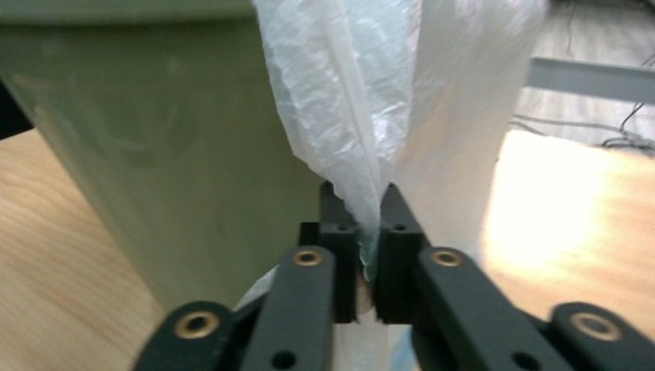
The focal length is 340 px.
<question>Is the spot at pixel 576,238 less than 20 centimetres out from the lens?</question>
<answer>No.</answer>
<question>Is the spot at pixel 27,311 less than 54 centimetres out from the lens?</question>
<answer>Yes.</answer>
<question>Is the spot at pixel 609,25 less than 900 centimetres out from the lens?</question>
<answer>Yes.</answer>
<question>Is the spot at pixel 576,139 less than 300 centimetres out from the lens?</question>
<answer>Yes.</answer>
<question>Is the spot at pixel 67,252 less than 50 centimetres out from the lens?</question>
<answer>Yes.</answer>
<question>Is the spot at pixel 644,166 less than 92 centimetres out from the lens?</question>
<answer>Yes.</answer>
